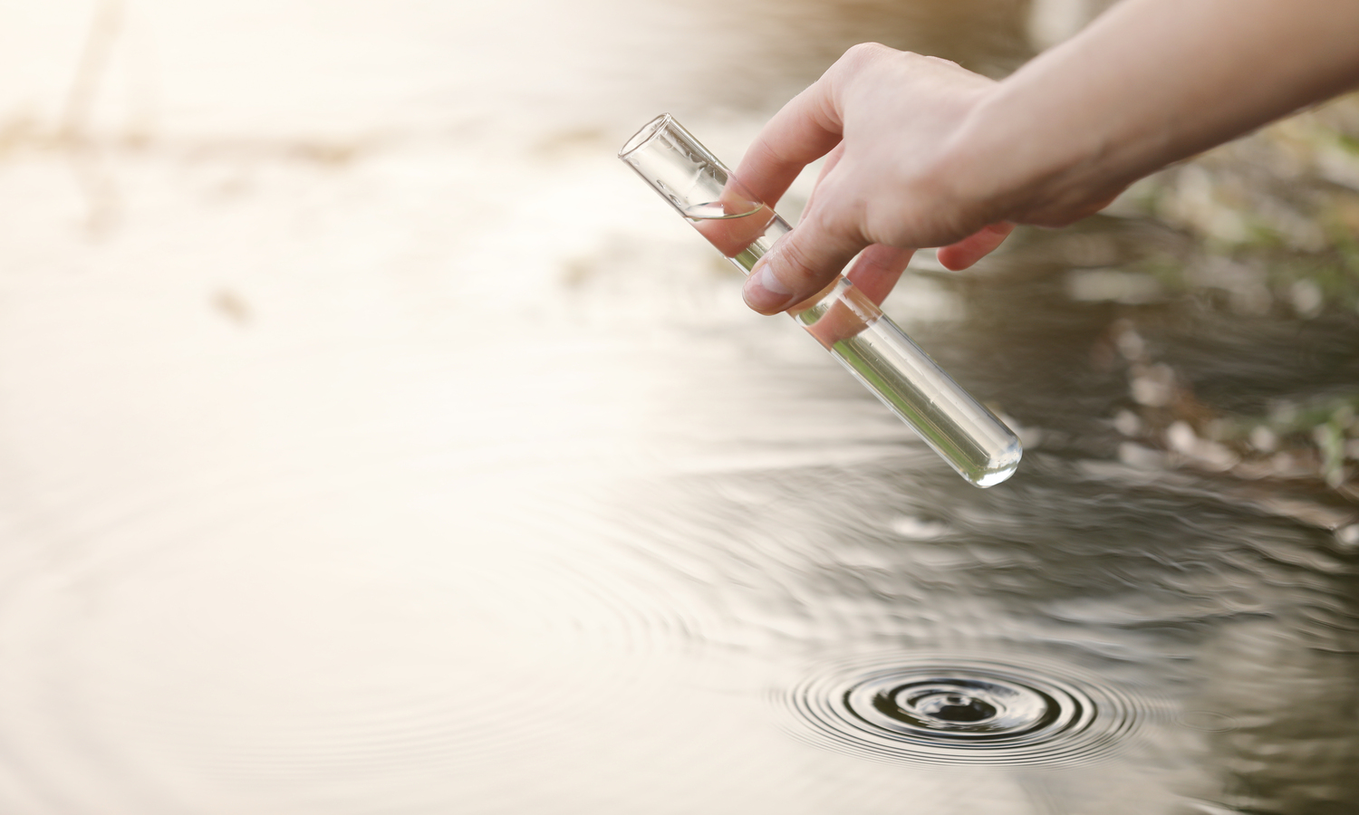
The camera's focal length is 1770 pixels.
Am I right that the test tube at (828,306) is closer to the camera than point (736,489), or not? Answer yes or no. Yes.
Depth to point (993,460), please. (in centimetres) ~53.5 cm.
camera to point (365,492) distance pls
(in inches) ~27.9 in.
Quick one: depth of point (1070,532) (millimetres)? ~669 mm.
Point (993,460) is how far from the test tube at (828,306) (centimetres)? ~6.9 cm.
